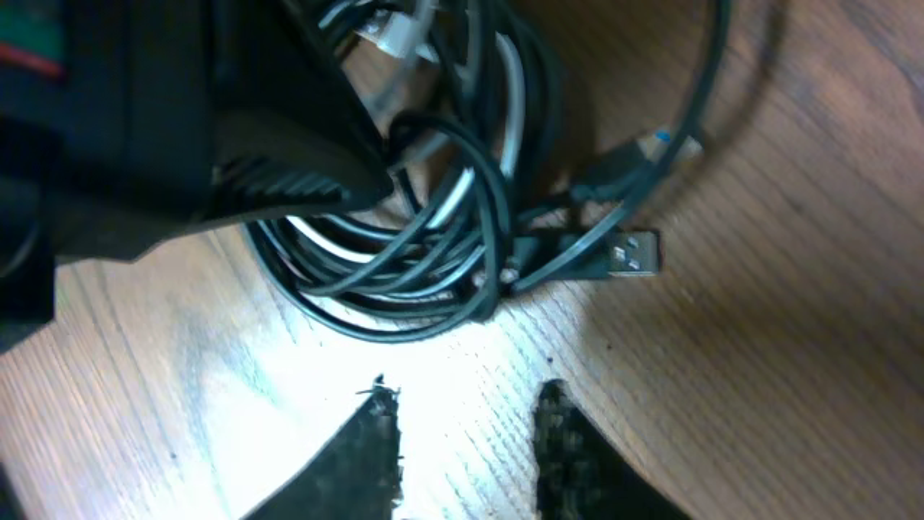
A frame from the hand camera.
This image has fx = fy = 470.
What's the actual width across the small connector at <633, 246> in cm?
Close to 1.4 cm.
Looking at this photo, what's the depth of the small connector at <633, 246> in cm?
Approximately 13.5 cm.
